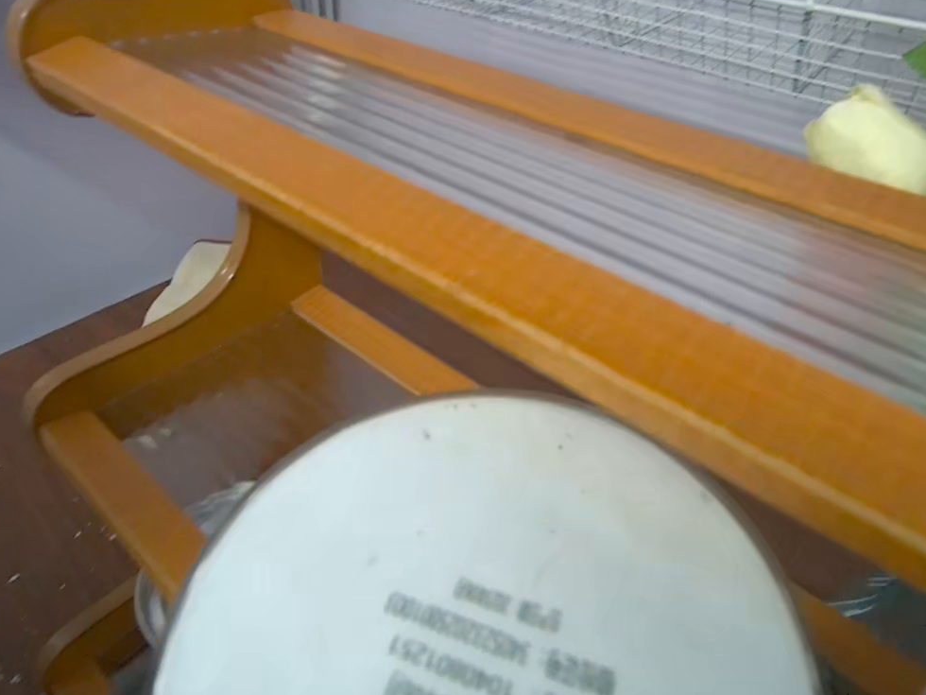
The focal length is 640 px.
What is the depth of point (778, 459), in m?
0.087
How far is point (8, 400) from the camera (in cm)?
49.7
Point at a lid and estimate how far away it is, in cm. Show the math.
Position in the image: (479, 659)
Endpoints: (161, 651), (813, 651)
Span in pixels = 813 − 161 = 652 px
Real span ≈ 7.1 cm
Depth = focal length × real span ÷ span in pixels = 640 × 7.1 ÷ 652 = 7.0 cm
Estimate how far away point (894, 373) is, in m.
0.108
